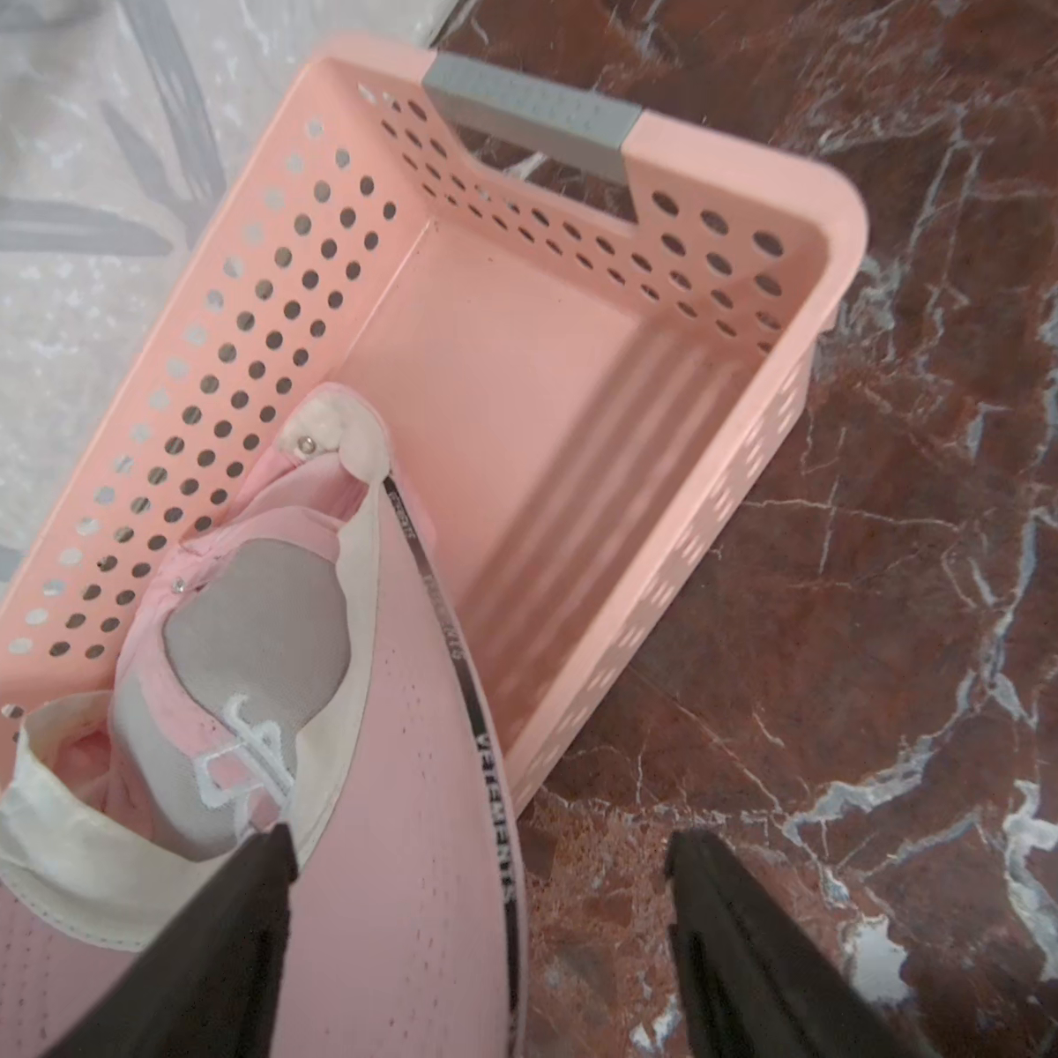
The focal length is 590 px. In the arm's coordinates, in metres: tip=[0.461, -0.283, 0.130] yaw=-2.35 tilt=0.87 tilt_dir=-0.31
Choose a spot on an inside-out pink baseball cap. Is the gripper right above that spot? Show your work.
Inside-out pink baseball cap: at (296, 703)
Going straight down, the gripper lands at: (499, 852)
Gap right in the image ≈ -0.091 m
Gap up in the image ≈ 0.024 m
Image right, in the arm's axes = (cos(yaw), sin(yaw)) = (cos(-2.35), sin(-2.35)) = (-0.703, -0.711)
Image up, in the arm's axes = (-sin(yaw), cos(yaw)) = (0.711, -0.703)
Move = gap right × image right + gap up × image up = -0.091 × (-0.703, -0.711) + 0.024 × (0.711, -0.703) = (0.081, 0.048) m
Goal = tip + move = (0.461, -0.283) + (0.081, 0.048) = (0.542, -0.235) m
Distance to move = √(0.081² + 0.048²) = 0.094 m
Lined up (within 0.02 m)? 0.094 ≥ 0.02, so no
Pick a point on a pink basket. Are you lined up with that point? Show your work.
Pink basket: at (578, 358)
Going straight down, the gripper lands at: (499, 852)
Gap right in the image ≈ -0.011 m (measured parallel to the ground, though from here the point appears right of the landing spot)
Gap up in the image ≈ 0.144 m
Image right, in the arm's axes = (cos(yaw), sin(yaw)) = (cos(-2.35), sin(-2.35)) = (-0.703, -0.711)
Image up, in the arm's axes = (-sin(yaw), cos(yaw)) = (0.711, -0.703)
Move = gap right × image right + gap up × image up = -0.011 × (-0.703, -0.711) + 0.144 × (0.711, -0.703) = (0.110, -0.093) m
Goal = tip + move = (0.461, -0.283) + (0.110, -0.093) = (0.571, -0.376) m
Distance to move = √(0.110² + (-0.093)²) = 0.144 m
Lined up (within 0.02 m)? 0.144 ≥ 0.02, so no
